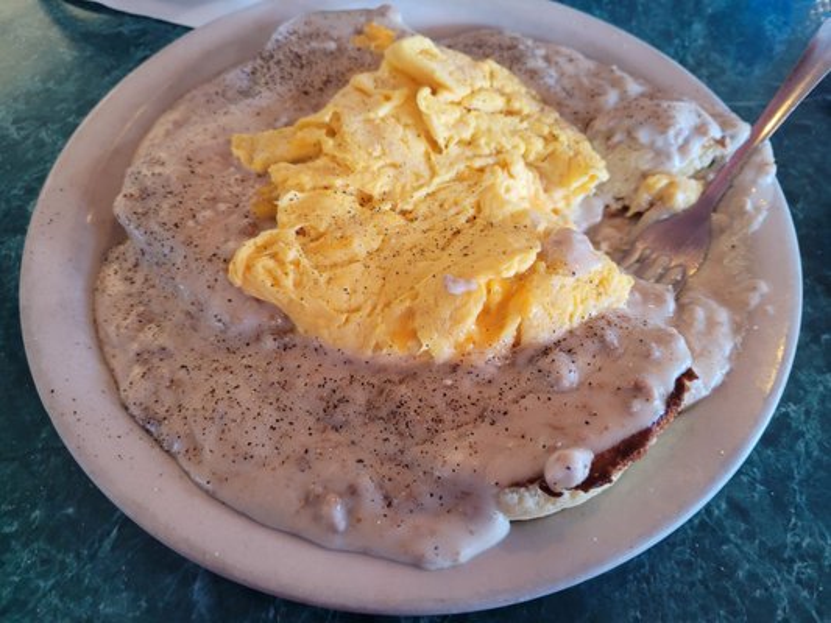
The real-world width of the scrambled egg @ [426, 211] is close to 14 centimetres.
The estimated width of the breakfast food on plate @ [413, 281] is 22 centimetres.
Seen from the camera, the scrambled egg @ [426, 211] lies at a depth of 42 centimetres.
